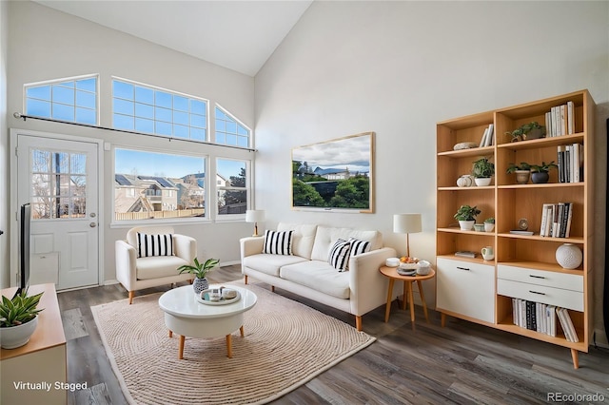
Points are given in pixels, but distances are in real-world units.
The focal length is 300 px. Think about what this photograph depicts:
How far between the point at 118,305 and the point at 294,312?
2.00m

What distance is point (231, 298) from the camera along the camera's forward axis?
8.19 feet

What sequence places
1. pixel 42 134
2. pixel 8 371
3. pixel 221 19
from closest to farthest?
pixel 8 371 → pixel 42 134 → pixel 221 19

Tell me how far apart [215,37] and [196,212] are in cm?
291

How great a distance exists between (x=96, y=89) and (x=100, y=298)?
286 cm

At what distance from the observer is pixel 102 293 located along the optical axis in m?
3.86

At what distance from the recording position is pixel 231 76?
219 inches

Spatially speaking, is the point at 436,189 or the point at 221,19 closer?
the point at 436,189

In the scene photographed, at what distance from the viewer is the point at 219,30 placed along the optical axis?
4742 millimetres

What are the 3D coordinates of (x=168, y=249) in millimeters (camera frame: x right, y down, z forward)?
(-1887, 655, 4160)

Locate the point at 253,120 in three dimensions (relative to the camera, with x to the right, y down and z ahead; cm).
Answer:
(-100, -162, 588)

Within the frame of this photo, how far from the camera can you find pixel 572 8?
96.9 inches

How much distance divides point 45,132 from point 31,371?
3.52 metres

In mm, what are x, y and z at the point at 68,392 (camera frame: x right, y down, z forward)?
(-1501, 1205, 1897)

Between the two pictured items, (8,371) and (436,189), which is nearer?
(8,371)

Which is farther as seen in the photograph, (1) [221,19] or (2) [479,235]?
(1) [221,19]

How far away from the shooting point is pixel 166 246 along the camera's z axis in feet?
13.6

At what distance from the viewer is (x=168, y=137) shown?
15.8ft

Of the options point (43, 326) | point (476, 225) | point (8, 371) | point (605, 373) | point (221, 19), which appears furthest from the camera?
point (221, 19)

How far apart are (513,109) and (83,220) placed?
513 centimetres

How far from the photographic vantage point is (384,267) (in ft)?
10.3

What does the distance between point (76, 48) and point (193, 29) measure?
5.24 feet

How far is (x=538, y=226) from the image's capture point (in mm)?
2652
